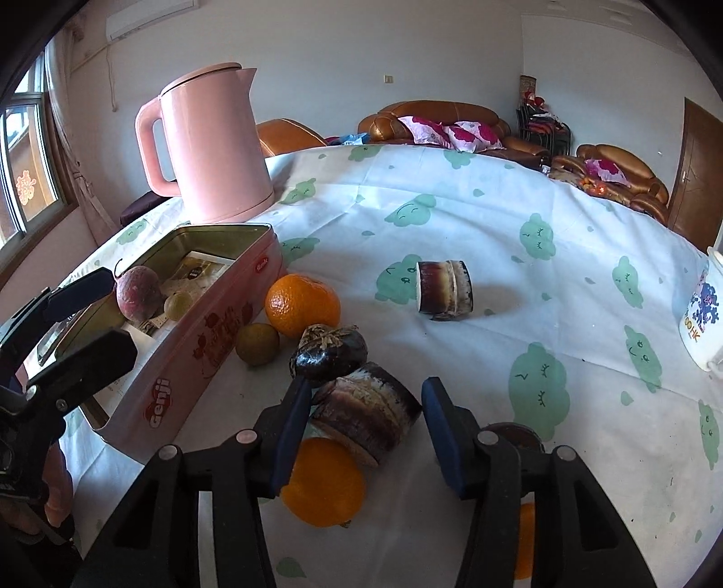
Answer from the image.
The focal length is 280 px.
Seen from the camera, the small yellow-green fruit at (176, 303) lies at a depth of 19.0 centimetres.
Seen from the camera, the spot at pixel (328, 425) lies at a depth of 10.0 centimetres.
Seen from the camera, the dark lumpy fruit at (326, 352) lies at a depth of 13.0 centimetres.
Seen from the camera, the brown-green fruit at (258, 343) lies at a depth of 15.7 centimetres.
Seen from the camera, the spot at pixel (443, 96) lies at a depth of 236.9 centimetres.
Seen from the camera, the spot at pixel (377, 393) lies at a depth of 10.8 centimetres.
